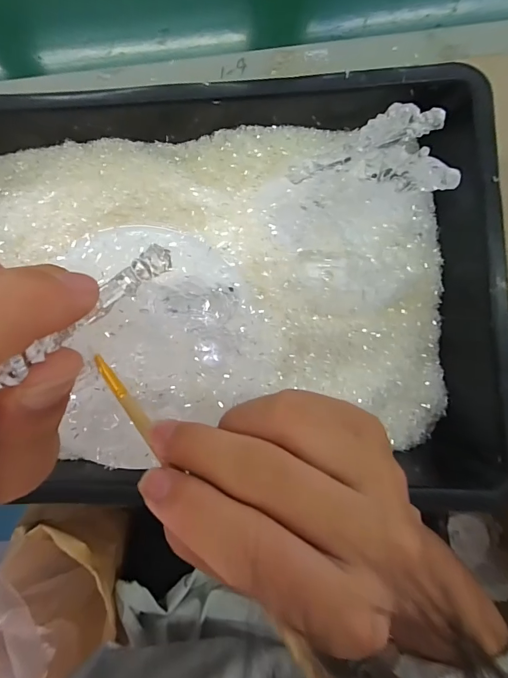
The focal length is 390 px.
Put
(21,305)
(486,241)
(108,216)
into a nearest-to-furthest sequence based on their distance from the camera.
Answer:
1. (21,305)
2. (486,241)
3. (108,216)

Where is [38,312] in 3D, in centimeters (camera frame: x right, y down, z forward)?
(-4.7, -0.6, 7.8)

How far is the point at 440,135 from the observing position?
0.885 feet

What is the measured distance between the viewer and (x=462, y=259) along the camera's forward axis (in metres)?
0.277

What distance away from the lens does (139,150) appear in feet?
0.889

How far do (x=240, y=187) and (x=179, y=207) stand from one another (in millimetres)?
50

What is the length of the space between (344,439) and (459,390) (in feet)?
0.572

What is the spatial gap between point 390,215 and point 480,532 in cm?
93.7

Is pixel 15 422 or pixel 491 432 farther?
pixel 491 432

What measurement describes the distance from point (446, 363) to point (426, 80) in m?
0.191

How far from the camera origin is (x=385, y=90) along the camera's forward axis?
251mm

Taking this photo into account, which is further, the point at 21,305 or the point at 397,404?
the point at 397,404

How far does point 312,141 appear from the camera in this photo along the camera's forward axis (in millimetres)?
283

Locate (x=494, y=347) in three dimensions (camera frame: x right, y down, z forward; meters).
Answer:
(0.140, 0.001, 0.258)

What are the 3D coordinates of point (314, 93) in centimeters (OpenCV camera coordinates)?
(4.0, -17.1, 25.5)

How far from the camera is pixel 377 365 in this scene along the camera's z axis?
30.3 cm

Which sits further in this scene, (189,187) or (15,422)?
(189,187)

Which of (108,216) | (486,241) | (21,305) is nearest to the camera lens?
(21,305)

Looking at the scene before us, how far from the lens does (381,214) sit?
28.3 cm

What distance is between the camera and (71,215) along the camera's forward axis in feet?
0.902

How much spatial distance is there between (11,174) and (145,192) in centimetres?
11.6

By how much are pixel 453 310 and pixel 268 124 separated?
188 mm

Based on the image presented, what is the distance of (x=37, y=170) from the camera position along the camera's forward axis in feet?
0.889
